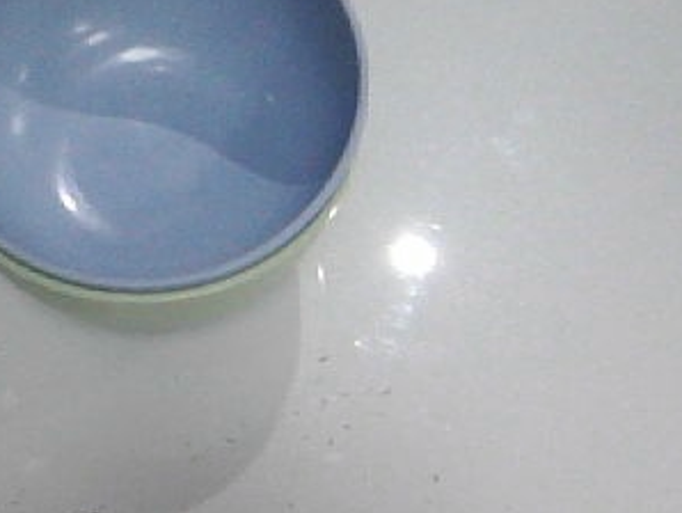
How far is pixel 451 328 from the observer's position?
38.6cm

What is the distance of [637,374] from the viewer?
385 mm

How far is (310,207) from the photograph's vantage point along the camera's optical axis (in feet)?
1.05

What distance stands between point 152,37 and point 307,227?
0.11m

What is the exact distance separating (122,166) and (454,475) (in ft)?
0.49

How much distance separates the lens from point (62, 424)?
0.35 meters

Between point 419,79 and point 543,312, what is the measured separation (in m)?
0.11

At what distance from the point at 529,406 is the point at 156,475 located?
12.3cm

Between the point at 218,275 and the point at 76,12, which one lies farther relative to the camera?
the point at 76,12

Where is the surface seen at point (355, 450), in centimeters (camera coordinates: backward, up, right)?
(-35.8, -6.2, 0.5)

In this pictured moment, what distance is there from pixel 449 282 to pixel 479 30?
0.12 m

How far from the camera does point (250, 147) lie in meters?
0.39

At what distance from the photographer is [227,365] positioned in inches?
14.50

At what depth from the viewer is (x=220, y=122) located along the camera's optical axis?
15.40 inches

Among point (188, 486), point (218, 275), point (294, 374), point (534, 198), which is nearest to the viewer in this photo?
point (218, 275)

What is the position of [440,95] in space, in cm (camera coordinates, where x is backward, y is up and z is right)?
(-43.8, 6.1, 3.7)

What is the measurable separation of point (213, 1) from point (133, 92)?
4.1 cm

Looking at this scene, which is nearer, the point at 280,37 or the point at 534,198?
the point at 280,37

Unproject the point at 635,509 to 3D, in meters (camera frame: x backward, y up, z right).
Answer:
(-0.359, -0.079, 0.091)

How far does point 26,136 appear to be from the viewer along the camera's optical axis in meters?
0.37

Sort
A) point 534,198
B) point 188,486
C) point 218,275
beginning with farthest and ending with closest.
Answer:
point 534,198 → point 188,486 → point 218,275

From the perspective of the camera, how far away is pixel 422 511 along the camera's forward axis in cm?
35.0

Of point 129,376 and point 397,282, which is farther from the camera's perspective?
point 397,282
